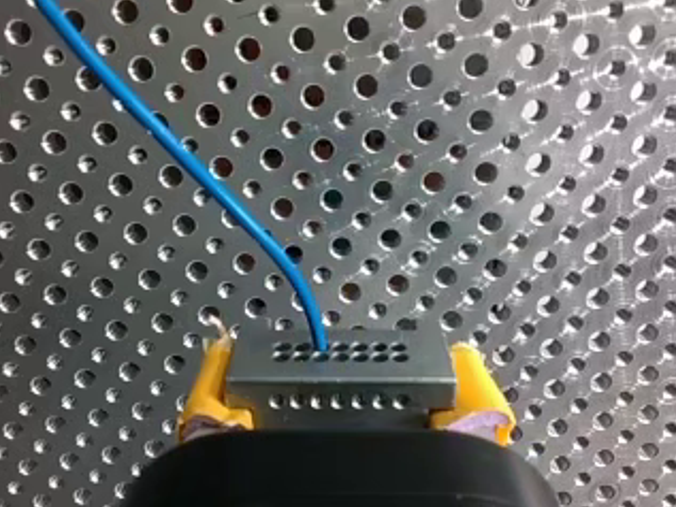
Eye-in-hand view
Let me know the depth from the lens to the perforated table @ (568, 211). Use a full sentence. Seen from the camera, the perforated table @ (568, 211) lies at a depth of 256 mm.
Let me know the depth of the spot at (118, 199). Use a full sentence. Seen from the camera, the spot at (118, 199) lies at a depth of 253 mm.
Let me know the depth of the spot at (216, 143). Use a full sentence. Seen from the camera, the spot at (216, 143) lies at a depth of 247 mm.
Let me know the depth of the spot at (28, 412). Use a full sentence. Seen from the camera, the spot at (28, 412) lies at a depth of 287 mm.
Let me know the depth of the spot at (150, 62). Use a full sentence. Seen from the camera, the spot at (150, 62) lies at a depth of 241 mm.
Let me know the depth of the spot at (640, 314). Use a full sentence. Seen from the camera, the spot at (640, 314) lies at a depth of 271 mm.
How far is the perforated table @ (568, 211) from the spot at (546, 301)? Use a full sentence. Taking depth into account, the perforated table @ (568, 211) and the spot at (546, 301) are 41 mm apart.
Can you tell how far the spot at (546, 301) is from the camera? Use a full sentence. Seen from the camera, the spot at (546, 301) lies at a depth of 274 mm.
